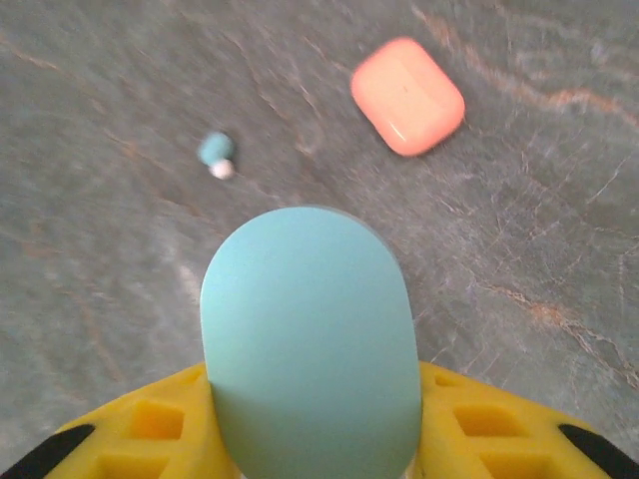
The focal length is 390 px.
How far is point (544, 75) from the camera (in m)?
0.21
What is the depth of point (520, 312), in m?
0.20
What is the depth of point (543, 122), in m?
0.20
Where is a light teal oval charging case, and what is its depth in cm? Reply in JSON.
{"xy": [310, 333], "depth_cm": 7.0}
